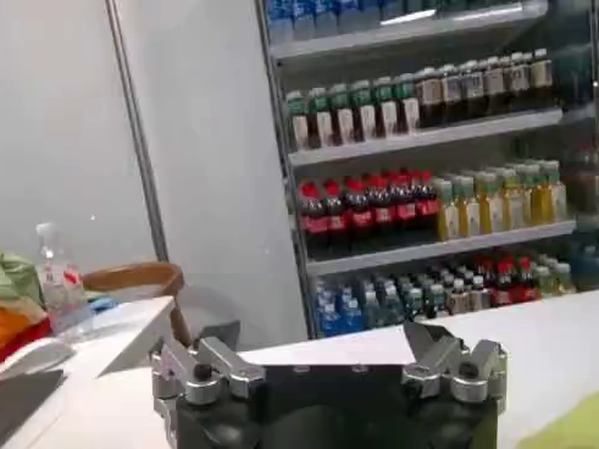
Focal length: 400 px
Work out how far the surface at x=578, y=59 is from the surface at x=586, y=77. Use feet. Number only.
0.2
Camera distance of the surface at x=578, y=59 in feet? Number only.
3.9
The surface at x=422, y=286 is how far from the camera in feet? Number only.
4.6
I want to know how far the surface at x=265, y=38 is from the camera. Use feet. Number only.
3.6
Which of these is closer to the viewer: the surface at x=16, y=210 or the surface at x=586, y=77?
surface at x=586, y=77
What distance separates the surface at x=489, y=50 from the surface at x=422, y=286 in feet? Number only.
3.1
